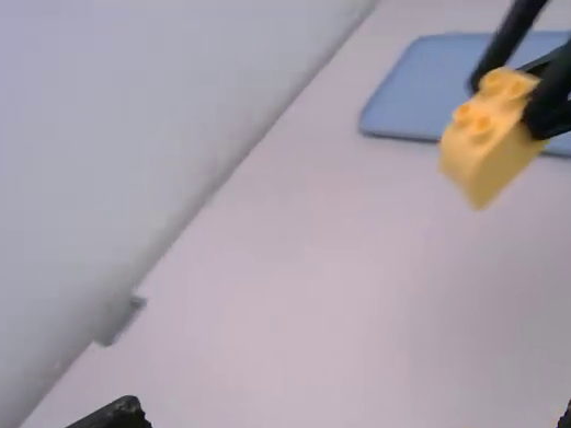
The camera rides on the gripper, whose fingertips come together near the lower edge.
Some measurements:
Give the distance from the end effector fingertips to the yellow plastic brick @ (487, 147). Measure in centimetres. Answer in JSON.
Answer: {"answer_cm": 10.8}
